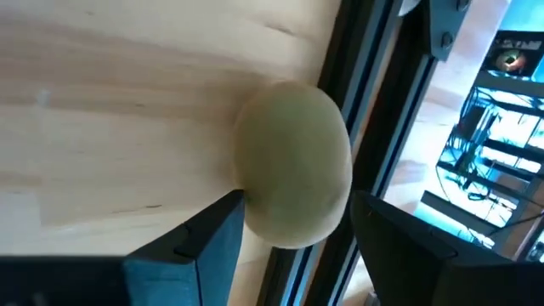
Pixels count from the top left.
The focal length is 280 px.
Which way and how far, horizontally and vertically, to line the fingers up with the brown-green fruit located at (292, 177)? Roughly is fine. Relative to where the gripper currently aims, the brown-green fruit located at (292, 177) lies 0 cm to the left and 1 cm up.
